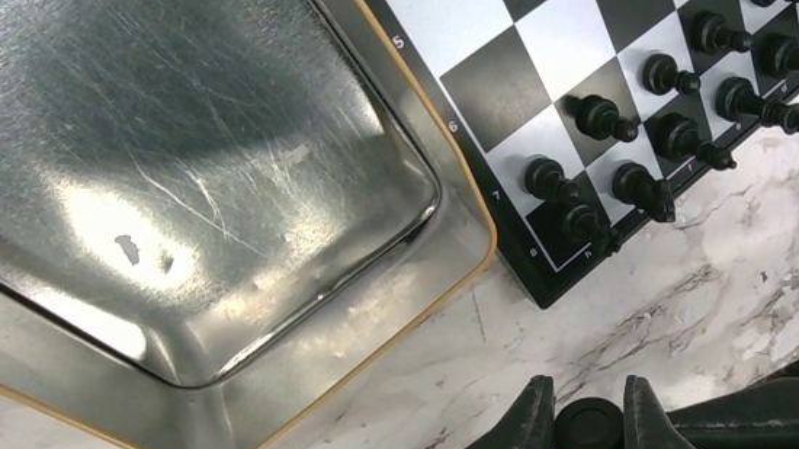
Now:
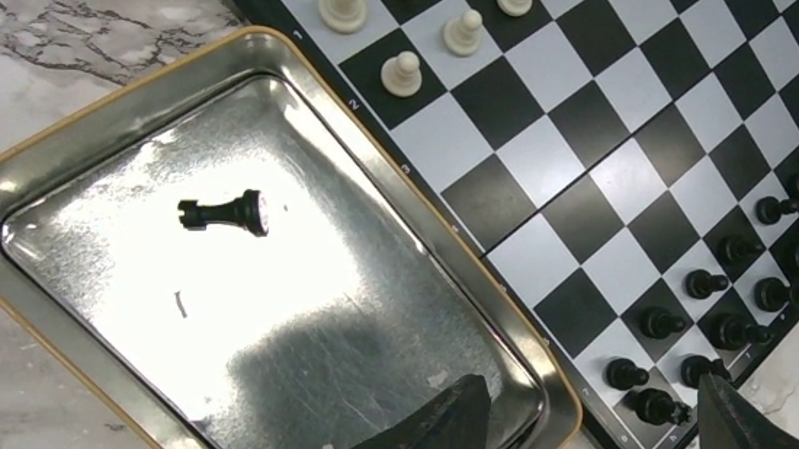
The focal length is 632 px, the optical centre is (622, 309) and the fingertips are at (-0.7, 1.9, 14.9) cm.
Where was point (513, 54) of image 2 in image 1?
out of view
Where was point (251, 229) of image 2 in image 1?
out of view
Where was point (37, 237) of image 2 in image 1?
out of view
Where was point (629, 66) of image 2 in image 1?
out of view
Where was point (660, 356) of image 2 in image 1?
[592, 160]
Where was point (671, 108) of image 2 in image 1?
out of view
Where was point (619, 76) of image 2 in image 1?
out of view
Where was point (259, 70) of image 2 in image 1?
out of view
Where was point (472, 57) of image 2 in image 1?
out of view
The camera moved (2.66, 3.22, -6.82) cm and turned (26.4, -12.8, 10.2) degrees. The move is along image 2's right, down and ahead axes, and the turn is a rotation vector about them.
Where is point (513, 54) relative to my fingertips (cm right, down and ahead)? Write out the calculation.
Match in image 1: out of view, so can't triangulate
Depth by eye ≈ 28.3 cm
Right of the camera = (x - centre x) * depth / focal length = (513 - 622) * 28.3 / 632 = -4.9 cm
Down from the camera = (y - centre y) * depth / focal length = (54 - 309) * 28.3 / 632 = -11.4 cm
Offset = (right, down, depth) - fingertips = (-4.9, -11.4, 28.3) - (-0.7, 1.9, 14.9) = (-4.2, -13.3, 13.4) cm
Would closing now pinch that exact spot? no
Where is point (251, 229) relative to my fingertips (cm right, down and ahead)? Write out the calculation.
Match in image 1: out of view, so can't triangulate
Depth by eye ≈ 24.2 cm
Right of the camera = (x - centre x) * depth / focal length = (251 - 622) * 24.2 / 632 = -14.2 cm
Down from the camera = (y - centre y) * depth / focal length = (229 - 309) * 24.2 / 632 = -3.1 cm
Offset = (right, down, depth) - fingertips = (-14.2, -3.1, 24.2) - (-0.7, 1.9, 14.9) = (-13.5, -5.0, 9.3) cm
Would closing now pinch that exact spot? no
